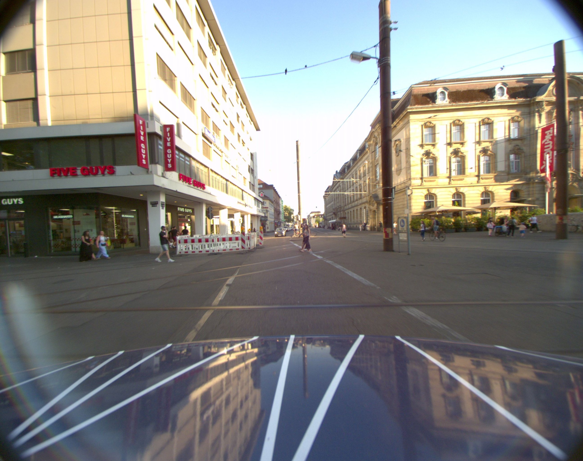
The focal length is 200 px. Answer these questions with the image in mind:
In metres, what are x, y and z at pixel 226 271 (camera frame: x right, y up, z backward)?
(-2.55, -1.50, -7.93)

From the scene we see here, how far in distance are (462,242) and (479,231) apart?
10267mm

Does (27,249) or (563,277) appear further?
(27,249)

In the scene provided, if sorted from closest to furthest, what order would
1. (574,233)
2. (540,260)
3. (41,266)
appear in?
(540,260) < (41,266) < (574,233)

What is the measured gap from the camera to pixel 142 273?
25.7ft

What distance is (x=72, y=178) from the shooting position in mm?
12175

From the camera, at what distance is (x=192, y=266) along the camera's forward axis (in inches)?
362

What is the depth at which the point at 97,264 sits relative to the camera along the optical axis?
10646 mm

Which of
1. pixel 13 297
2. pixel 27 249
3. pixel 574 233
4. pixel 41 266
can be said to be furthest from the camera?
pixel 574 233

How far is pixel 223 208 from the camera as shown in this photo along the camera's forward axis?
2502 cm

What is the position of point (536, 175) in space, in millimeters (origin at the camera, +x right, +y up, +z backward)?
(32739, 7734, -27486)

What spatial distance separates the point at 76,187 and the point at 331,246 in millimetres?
15849

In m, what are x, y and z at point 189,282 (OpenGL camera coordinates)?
(-3.27, -1.56, -6.46)

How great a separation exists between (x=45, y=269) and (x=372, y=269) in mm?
14777

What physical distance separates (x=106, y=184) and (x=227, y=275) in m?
10.0

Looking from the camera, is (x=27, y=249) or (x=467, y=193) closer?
(x=27, y=249)

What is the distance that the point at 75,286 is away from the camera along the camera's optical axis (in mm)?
6328

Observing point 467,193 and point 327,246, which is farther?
point 467,193

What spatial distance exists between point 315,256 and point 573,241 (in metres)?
16.4

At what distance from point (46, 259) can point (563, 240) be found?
33.3m

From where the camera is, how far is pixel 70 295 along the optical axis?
18.0ft

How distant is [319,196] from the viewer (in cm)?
3012

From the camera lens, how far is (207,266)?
8938 millimetres
